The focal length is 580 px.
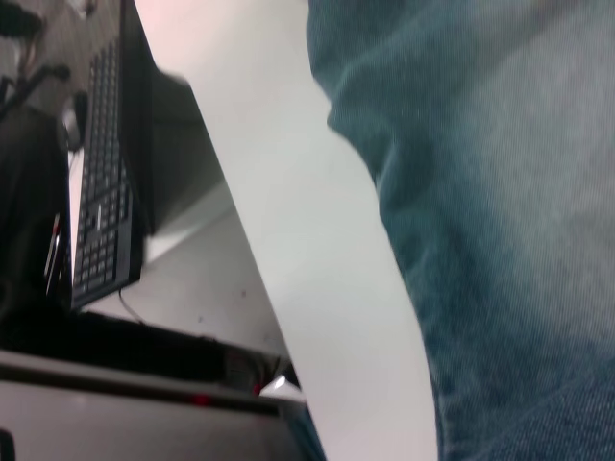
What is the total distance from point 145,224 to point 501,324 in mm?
616

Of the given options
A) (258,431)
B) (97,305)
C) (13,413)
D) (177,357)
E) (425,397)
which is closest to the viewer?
(425,397)

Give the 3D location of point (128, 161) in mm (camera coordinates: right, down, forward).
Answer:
(-248, -94, 782)

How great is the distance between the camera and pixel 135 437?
0.51 meters

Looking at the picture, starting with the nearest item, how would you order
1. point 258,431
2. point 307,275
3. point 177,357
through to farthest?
1. point 307,275
2. point 258,431
3. point 177,357

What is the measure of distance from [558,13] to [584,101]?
0.158 ft

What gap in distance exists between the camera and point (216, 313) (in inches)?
36.26

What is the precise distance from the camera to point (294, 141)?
1.166ft

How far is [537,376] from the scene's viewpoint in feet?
0.73

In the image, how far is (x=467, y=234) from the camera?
259mm

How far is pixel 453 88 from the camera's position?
28.4cm

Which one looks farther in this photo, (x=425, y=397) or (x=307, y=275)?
(x=307, y=275)

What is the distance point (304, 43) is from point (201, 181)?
400mm

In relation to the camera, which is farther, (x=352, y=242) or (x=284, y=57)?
(x=284, y=57)

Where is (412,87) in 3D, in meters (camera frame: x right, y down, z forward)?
(0.050, -0.074, 0.298)

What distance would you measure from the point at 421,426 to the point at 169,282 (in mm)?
613

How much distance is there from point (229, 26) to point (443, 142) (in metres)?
0.23

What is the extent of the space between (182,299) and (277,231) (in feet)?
1.82

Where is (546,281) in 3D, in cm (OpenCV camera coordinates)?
(9.2, 2.0, 23.2)

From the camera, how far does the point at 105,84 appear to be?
93.6 centimetres

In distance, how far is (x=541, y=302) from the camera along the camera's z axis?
23.1 cm

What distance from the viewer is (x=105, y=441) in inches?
18.89

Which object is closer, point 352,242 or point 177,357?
point 352,242
